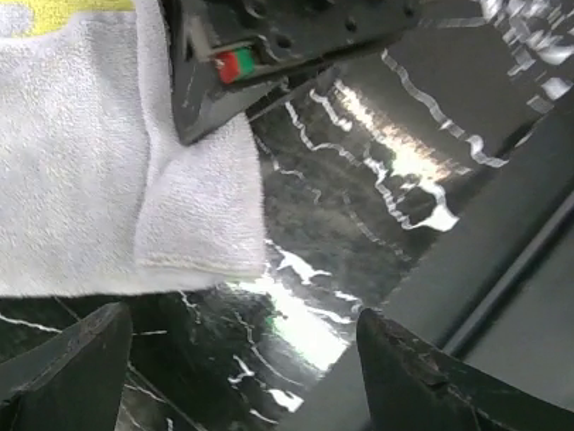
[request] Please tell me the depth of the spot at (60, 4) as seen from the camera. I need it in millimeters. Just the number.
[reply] 231
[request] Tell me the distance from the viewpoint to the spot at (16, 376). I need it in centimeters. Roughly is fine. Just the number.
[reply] 9
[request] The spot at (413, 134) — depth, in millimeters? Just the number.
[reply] 255
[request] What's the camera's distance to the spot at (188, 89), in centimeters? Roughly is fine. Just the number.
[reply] 18
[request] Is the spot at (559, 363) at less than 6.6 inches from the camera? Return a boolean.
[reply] False
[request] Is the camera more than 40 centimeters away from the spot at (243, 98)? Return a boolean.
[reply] False
